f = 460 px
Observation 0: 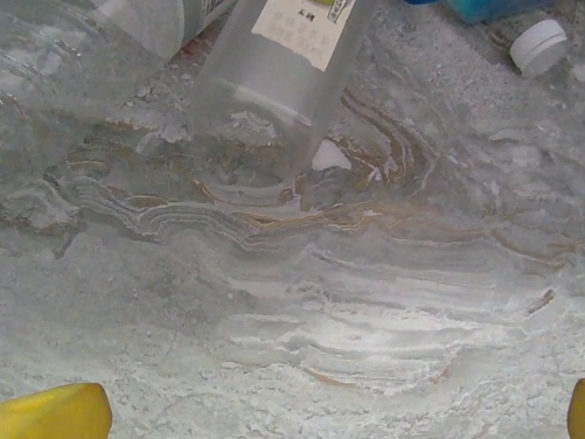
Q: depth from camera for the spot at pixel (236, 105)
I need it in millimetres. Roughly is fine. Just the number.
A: 184
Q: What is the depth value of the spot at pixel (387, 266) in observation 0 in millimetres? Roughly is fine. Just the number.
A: 234
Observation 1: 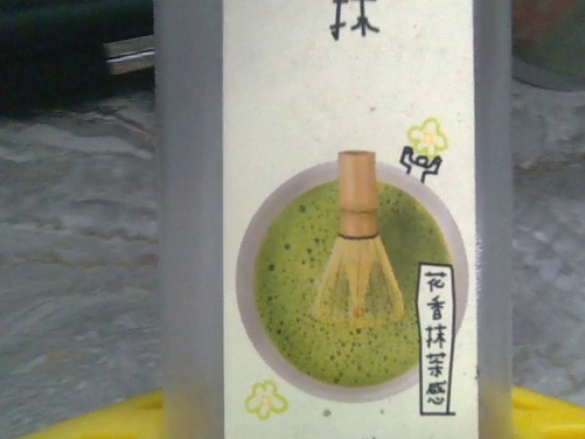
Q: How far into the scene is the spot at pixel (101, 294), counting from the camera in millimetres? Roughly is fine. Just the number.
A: 239
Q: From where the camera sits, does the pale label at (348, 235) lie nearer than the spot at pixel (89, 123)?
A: Yes
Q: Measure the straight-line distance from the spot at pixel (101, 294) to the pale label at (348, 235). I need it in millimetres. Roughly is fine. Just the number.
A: 214
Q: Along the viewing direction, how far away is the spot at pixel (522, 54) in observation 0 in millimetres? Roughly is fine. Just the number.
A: 282
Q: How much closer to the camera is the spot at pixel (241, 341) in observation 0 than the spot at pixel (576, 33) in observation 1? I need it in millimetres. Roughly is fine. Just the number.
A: 93
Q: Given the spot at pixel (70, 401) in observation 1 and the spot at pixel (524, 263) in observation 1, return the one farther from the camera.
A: spot at pixel (524, 263) in observation 1
